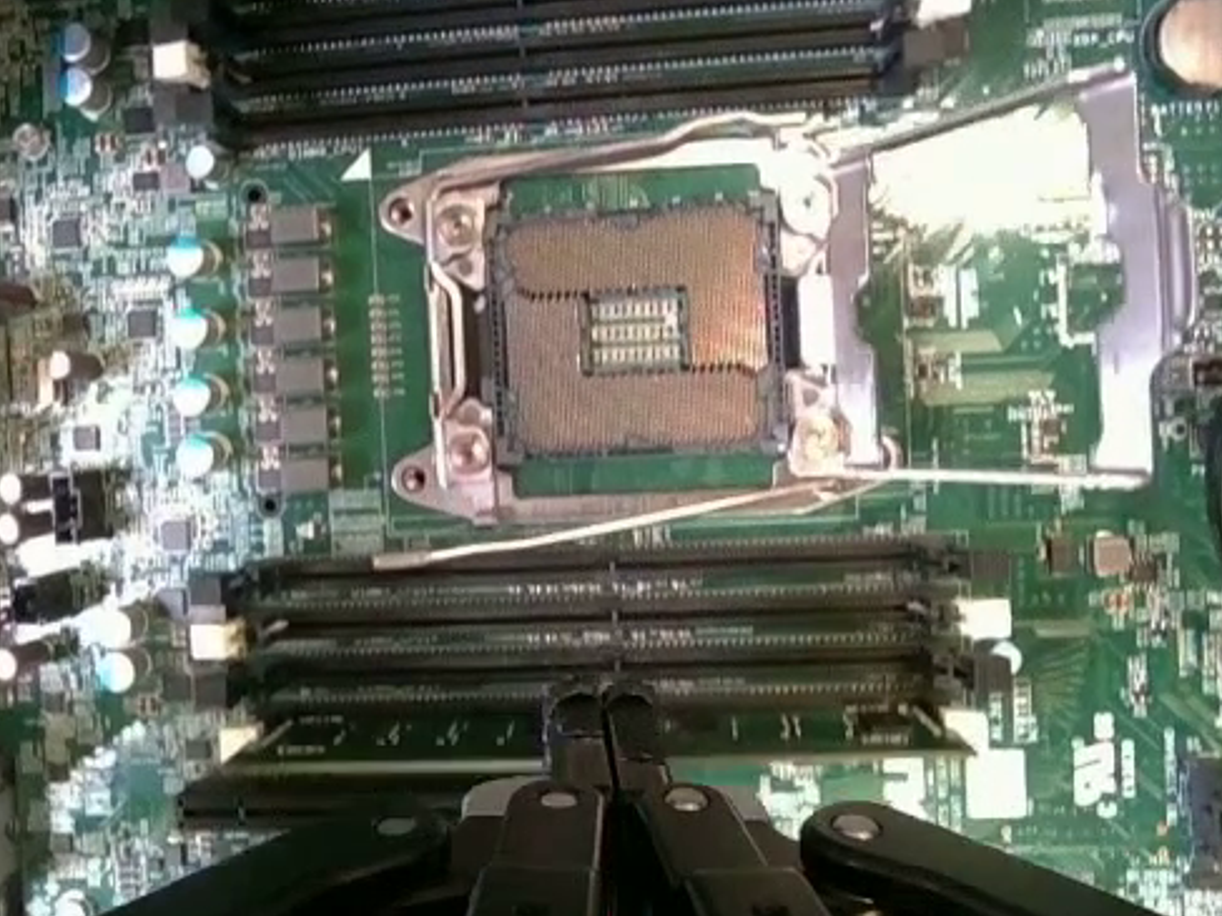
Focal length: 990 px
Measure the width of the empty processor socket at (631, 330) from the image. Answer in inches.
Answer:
2.2 in.
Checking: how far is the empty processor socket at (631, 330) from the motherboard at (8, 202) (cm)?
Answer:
13.9 cm.
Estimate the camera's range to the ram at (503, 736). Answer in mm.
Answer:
198 mm.
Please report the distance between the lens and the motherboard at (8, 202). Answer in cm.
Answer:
21.5 cm.
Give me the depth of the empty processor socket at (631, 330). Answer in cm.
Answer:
20.1 cm.
